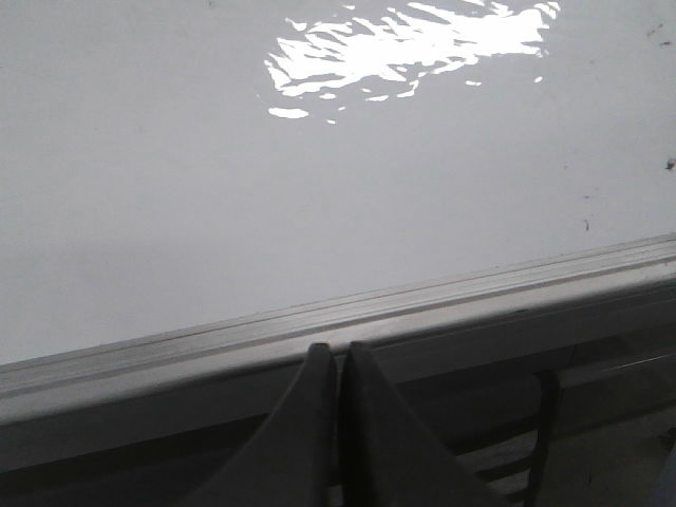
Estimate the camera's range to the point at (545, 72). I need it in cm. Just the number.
22.3

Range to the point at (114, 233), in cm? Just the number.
18.2

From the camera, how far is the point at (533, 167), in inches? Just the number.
8.3

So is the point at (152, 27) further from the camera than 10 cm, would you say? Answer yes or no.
Yes.

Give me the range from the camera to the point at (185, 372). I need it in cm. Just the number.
16.8

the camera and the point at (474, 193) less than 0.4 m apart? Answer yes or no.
Yes.

